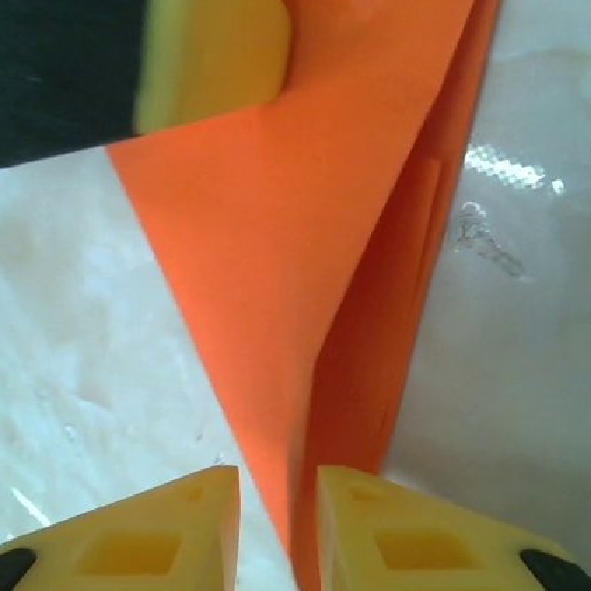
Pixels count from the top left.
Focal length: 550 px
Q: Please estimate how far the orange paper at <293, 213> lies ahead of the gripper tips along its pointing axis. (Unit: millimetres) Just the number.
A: 33
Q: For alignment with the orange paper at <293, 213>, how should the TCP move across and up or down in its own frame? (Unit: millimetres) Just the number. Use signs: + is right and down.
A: 3, -38
